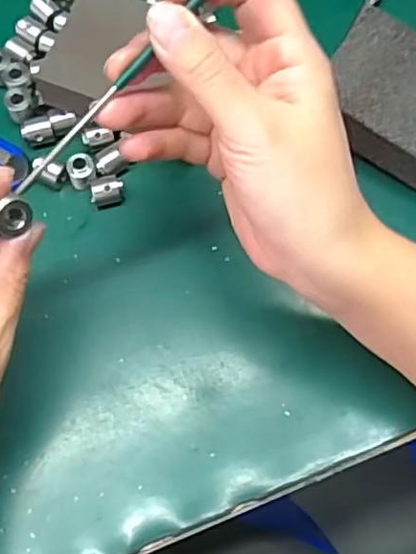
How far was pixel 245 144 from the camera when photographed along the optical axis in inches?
9.23

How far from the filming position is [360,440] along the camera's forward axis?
325 millimetres

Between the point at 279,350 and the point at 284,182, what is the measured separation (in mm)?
127

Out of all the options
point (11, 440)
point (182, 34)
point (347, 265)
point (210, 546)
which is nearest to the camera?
point (182, 34)

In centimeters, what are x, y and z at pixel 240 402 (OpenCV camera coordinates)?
(1.7, 6.7, 33.1)

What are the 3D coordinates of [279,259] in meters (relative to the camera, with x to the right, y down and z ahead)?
(0.030, -0.007, 0.264)

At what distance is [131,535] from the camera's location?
30.2 cm

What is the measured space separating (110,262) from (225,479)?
13.5cm

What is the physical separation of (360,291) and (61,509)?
18.4 cm

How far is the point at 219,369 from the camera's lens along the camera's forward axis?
336mm

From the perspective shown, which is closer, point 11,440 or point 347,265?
point 347,265

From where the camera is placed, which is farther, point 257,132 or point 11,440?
point 11,440

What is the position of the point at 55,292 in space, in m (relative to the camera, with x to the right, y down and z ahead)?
(-0.086, 0.009, 0.343)

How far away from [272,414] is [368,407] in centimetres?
5.0

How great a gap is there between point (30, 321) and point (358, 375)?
0.18 m

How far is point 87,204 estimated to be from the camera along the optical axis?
0.36 metres

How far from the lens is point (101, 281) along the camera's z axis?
347mm

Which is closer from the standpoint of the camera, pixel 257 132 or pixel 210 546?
pixel 257 132

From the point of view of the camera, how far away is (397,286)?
0.26m

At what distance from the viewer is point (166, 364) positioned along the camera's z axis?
0.34 meters

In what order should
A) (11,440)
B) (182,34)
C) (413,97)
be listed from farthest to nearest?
(413,97) → (11,440) → (182,34)

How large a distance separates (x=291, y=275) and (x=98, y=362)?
12.4 centimetres

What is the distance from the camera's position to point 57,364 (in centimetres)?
33.0
